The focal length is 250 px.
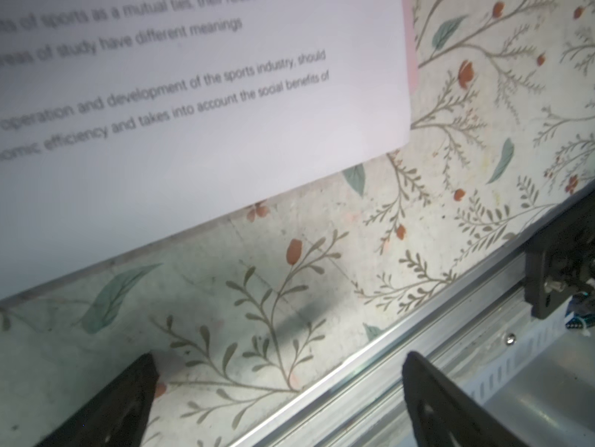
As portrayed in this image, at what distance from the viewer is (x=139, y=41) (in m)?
0.068

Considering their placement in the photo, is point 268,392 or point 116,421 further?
point 268,392

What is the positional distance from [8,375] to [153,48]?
0.347 ft

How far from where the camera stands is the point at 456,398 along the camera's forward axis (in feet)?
0.243

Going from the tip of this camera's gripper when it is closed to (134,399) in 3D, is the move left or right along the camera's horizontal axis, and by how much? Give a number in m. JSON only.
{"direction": "left", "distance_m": 0.044}

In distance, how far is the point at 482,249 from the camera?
17.2 cm

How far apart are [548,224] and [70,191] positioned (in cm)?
28.6

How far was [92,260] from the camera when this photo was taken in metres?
0.076

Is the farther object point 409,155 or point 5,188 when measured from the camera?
point 409,155

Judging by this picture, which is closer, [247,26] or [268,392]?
[247,26]

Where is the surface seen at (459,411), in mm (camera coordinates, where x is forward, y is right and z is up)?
(70, 43, -47)

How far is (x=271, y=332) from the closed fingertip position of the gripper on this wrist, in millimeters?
21

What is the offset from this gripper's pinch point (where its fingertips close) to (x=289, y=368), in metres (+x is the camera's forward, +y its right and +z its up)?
(0.030, 0.004, -0.016)

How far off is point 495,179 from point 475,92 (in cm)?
5.3

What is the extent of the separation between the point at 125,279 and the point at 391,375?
158 mm

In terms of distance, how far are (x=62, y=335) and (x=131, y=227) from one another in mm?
41

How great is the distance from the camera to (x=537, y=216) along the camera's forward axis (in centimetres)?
19.2

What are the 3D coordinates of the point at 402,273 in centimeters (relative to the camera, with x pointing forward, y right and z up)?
(14.3, 5.7, -2.6)

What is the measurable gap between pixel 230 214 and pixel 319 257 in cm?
4.6

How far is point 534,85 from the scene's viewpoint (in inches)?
6.16

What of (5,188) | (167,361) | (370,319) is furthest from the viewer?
(370,319)

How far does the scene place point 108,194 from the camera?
74 mm

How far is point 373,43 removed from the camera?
0.103 meters

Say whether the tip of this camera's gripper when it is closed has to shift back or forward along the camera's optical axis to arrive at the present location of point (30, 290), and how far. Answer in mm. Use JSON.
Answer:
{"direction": "back", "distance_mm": 23}

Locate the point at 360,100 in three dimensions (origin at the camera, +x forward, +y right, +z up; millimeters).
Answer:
(107, 25, 48)

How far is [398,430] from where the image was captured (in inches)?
6.90

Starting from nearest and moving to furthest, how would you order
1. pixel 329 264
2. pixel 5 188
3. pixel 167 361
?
pixel 5 188 < pixel 167 361 < pixel 329 264
